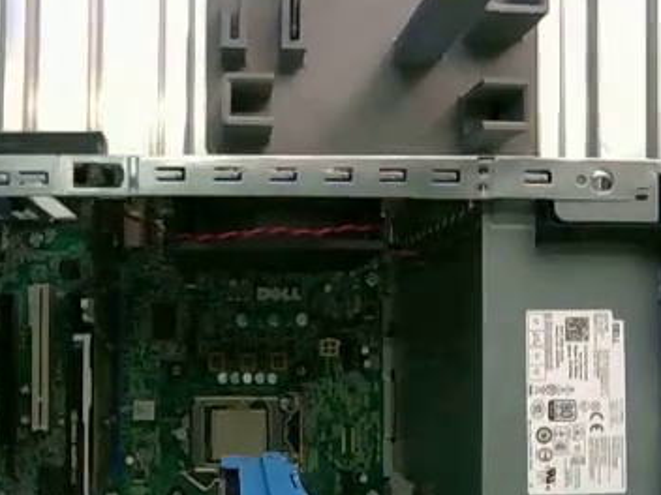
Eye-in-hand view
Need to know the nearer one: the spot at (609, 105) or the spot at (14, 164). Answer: spot at (14, 164)
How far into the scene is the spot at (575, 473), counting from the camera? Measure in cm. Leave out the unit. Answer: 31.7
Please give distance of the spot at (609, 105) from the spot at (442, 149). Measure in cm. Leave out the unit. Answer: 11.6
